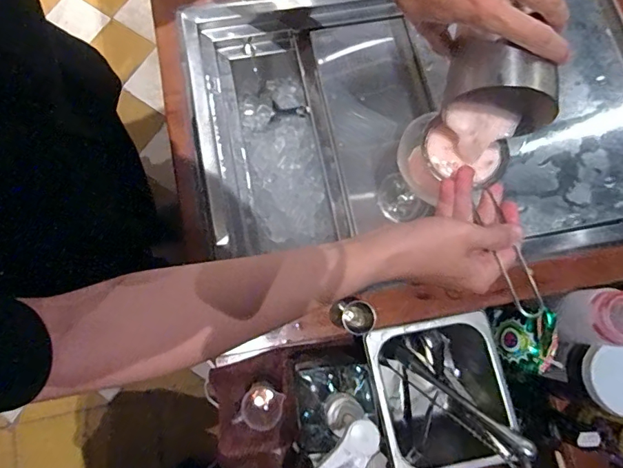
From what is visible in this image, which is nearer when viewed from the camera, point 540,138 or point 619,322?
point 619,322

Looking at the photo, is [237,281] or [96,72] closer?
[237,281]

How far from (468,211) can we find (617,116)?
36.3 centimetres

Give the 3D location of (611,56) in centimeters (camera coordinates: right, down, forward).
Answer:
(41.1, -24.8, 65.0)

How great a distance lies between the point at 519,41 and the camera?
0.346 m

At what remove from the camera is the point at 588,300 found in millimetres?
563

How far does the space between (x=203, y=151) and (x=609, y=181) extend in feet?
1.740

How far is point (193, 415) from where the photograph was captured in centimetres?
125.8

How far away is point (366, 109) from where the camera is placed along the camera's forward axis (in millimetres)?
644

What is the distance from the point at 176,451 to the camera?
3.999ft

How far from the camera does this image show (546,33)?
0.339 meters

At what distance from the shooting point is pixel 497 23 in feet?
1.106

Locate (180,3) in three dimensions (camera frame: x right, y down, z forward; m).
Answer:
(-0.191, -0.334, 0.608)

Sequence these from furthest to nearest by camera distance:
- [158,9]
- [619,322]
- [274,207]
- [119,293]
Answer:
[274,207] → [158,9] → [619,322] → [119,293]

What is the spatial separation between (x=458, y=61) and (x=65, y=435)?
1.315 meters

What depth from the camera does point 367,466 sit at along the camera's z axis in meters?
0.681

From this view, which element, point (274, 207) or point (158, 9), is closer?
point (158, 9)

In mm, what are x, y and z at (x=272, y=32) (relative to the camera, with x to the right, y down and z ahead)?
(-60, -302, 645)

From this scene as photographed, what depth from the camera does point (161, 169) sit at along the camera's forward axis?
135.6 cm

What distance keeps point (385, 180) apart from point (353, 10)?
26.3cm

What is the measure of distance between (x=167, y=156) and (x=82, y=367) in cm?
115.6

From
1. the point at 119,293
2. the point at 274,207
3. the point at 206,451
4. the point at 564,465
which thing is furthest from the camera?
the point at 206,451

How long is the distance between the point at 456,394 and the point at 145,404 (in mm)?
936
